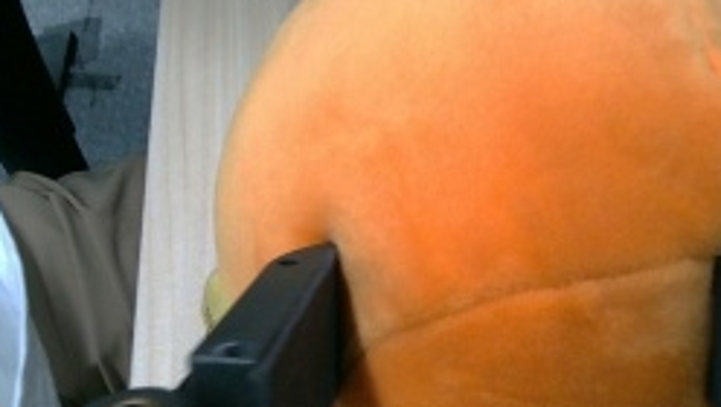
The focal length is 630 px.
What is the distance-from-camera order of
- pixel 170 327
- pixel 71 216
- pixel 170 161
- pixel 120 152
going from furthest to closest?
1. pixel 120 152
2. pixel 71 216
3. pixel 170 161
4. pixel 170 327

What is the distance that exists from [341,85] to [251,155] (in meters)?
0.018

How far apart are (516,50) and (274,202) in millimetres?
40

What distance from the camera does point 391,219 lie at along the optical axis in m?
0.084

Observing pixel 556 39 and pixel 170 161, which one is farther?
pixel 170 161

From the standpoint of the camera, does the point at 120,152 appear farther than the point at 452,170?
Yes

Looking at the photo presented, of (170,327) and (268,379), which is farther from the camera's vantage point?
(170,327)

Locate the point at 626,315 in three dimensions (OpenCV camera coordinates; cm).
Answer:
(3.5, 1.5, 7.8)

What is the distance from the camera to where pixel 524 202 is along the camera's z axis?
0.079m

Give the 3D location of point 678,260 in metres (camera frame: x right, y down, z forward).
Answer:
(0.042, 0.007, 0.078)

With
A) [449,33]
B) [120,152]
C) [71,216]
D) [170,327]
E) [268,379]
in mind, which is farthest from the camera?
[120,152]

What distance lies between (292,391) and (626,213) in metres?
0.047

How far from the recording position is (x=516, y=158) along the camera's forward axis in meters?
0.080

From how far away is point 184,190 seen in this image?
0.737 feet

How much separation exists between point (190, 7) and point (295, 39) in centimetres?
20.2

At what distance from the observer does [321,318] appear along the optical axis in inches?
3.17

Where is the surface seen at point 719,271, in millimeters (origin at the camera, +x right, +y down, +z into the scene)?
(48, 9, 78)

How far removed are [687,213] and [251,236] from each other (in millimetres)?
63

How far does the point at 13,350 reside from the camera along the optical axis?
286mm

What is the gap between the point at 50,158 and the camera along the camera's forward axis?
1.681 ft

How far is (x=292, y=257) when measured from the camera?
0.089 metres

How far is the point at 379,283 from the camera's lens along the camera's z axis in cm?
8.5

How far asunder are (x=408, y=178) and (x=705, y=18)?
46mm
